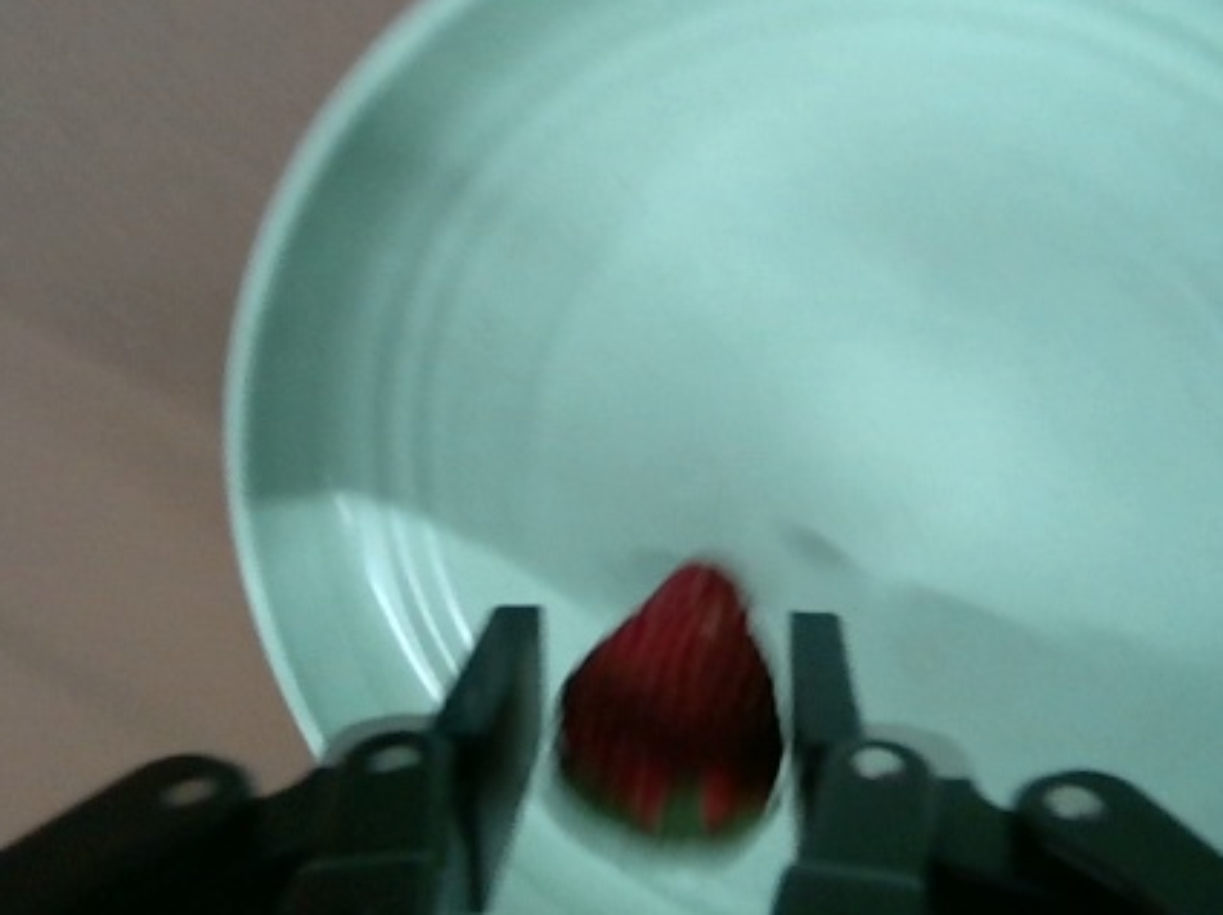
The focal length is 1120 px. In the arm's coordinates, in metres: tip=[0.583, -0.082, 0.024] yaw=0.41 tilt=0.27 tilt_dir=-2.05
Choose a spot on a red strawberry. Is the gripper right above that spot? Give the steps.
Red strawberry: pixel (669, 740)
Spot straight below the gripper: (661, 716)
Error right in the picture ≈ 0.009 m
Error up in the picture ≈ 0.015 m, ignoring height (the point only appears below the landing spot because of the viewpoint)
Picture right, in the arm's axes = (cos(yaw), sin(yaw)) = (cos(0.41), sin(0.41)) = (0.917, 0.399)
Picture up, in the arm's axes = (-sin(yaw), cos(yaw)) = (-0.399, 0.917)
Move = error right · picture right + error up · picture up = 0.009 · (0.917, 0.399) + 0.015 · (-0.399, 0.917) = (0.002, 0.017) m
Goal = tip + move = (0.583, -0.082) + (0.002, 0.017) = (0.585, -0.065) m
Length of the move = √(0.002² + 0.017²) = 0.017 m
Lined up (within 0.02 m)? 0.017 < 0.02, so yes
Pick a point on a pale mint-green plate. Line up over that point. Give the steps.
Pale mint-green plate: pixel (974, 237)
Spot straight below the gripper: (661, 716)
Error right in the picture ≈ 0.042 m
Error up in the picture ≈ 0.068 m
Picture right, in the arm's axes = (cos(yaw), sin(yaw)) = (cos(0.41), sin(0.41)) = (0.917, 0.399)
Picture up, in the arm's axes = (-sin(yaw), cos(yaw)) = (-0.399, 0.917)
Move = error right · picture right + error up · picture up = 0.042 · (0.917, 0.399) + 0.068 · (-0.399, 0.917) = (0.011, 0.079) m
Goal = tip + move = (0.583, -0.082) + (0.011, 0.079) = (0.594, -0.003) m
Length of the move = √(0.011² + 0.079²) = 0.080 m
Lined up before moving (within 0.02 m)? 0.080 ≥ 0.02, so no
